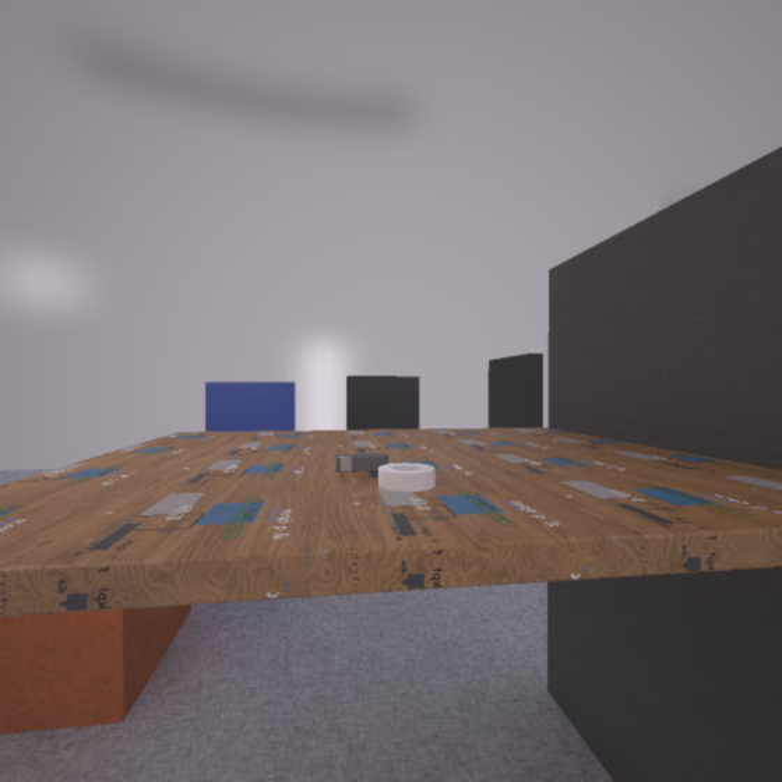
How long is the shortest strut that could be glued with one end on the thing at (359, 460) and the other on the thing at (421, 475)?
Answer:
55 millimeters
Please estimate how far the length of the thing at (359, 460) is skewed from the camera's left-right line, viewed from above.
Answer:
6°
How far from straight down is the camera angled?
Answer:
90°
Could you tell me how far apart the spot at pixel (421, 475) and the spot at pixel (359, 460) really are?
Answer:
128 millimeters
